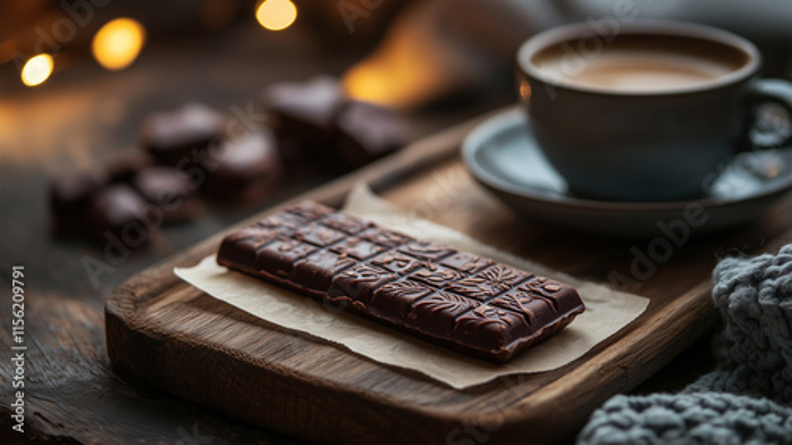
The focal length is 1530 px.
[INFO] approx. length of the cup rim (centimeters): 10.3
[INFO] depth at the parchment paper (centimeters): 53.3
